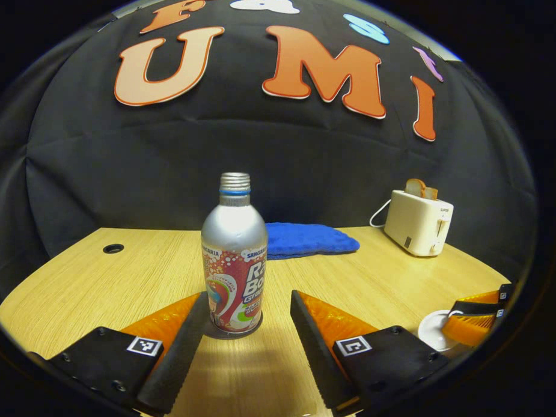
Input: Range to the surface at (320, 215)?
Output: roughly 53.3 centimeters
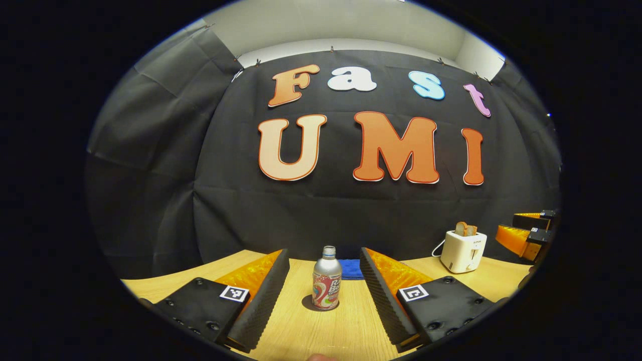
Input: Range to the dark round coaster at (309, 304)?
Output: roughly 29.5 centimeters
